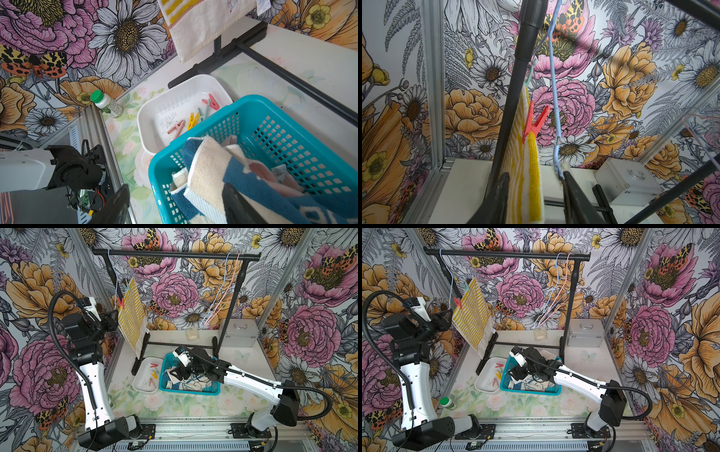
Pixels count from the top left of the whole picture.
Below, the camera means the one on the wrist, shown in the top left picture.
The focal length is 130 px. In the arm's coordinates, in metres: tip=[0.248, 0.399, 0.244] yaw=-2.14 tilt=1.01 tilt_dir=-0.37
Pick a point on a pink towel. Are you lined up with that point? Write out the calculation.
Pink towel: pixel (259, 170)
Where the gripper would land if lowered vertically: (199, 191)
Gap right in the image ≈ 0.104 m
Gap up in the image ≈ 0.032 m
Image right, in the arm's axes = (cos(yaw), sin(yaw)) = (cos(-2.14), sin(-2.14)) = (-0.539, -0.842)
Image up, in the arm's axes = (-sin(yaw), cos(yaw)) = (0.842, -0.539)
Move = gap right · image right + gap up · image up = 0.104 · (-0.539, -0.842) + 0.032 · (0.842, -0.539) = (-0.029, -0.105) m
Target = tip + move = (0.248, 0.399) + (-0.029, -0.105) = (0.219, 0.294) m
Length of the move = √((-0.029)² + (-0.105)²) = 0.109 m
Lined up (within 0.02 m)? 0.109 ≥ 0.02, so no
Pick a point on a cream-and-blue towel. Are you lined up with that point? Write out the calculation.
Cream-and-blue towel: pixel (209, 167)
Where the gripper would land if lowered vertically: (199, 191)
Gap right in the image ≈ 0.020 m
Gap up in the image ≈ 0.030 m
Image right, in the arm's axes = (cos(yaw), sin(yaw)) = (cos(-2.14), sin(-2.14)) = (-0.539, -0.842)
Image up, in the arm's axes = (-sin(yaw), cos(yaw)) = (0.842, -0.539)
Move = gap right · image right + gap up · image up = 0.020 · (-0.539, -0.842) + 0.030 · (0.842, -0.539) = (0.014, -0.033) m
Target = tip + move = (0.248, 0.399) + (0.014, -0.033) = (0.262, 0.366) m
Length of the move = √(0.014² + (-0.033)²) = 0.036 m
Lined up (within 0.02 m)? 0.036 ≥ 0.02, so no
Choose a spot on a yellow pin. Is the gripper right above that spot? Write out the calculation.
Yellow pin: pixel (192, 120)
Where the gripper would land if lowered vertically: (199, 191)
Gap right in the image ≈ -0.019 m
Gap up in the image ≈ 0.169 m
Image right, in the arm's axes = (cos(yaw), sin(yaw)) = (cos(-2.14), sin(-2.14)) = (-0.539, -0.842)
Image up, in the arm's axes = (-sin(yaw), cos(yaw)) = (0.842, -0.539)
Move = gap right · image right + gap up · image up = -0.019 · (-0.539, -0.842) + 0.169 · (0.842, -0.539) = (0.153, -0.075) m
Target = tip + move = (0.248, 0.399) + (0.153, -0.075) = (0.401, 0.324) m
Length of the move = √(0.153² + (-0.075)²) = 0.170 m
Lined up (within 0.02 m)? 0.170 ≥ 0.02, so no
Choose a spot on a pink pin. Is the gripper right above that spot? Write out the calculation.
Pink pin: pixel (176, 128)
Where the gripper would land if lowered vertically: (199, 191)
Gap right in the image ≈ -0.068 m
Gap up in the image ≈ 0.153 m
Image right, in the arm's axes = (cos(yaw), sin(yaw)) = (cos(-2.14), sin(-2.14)) = (-0.539, -0.842)
Image up, in the arm's axes = (-sin(yaw), cos(yaw)) = (0.842, -0.539)
Move = gap right · image right + gap up · image up = -0.068 · (-0.539, -0.842) + 0.153 · (0.842, -0.539) = (0.165, -0.025) m
Target = tip + move = (0.248, 0.399) + (0.165, -0.025) = (0.413, 0.374) m
Length of the move = √(0.165² + (-0.025)²) = 0.167 m
Lined up (within 0.02 m)? 0.167 ≥ 0.02, so no
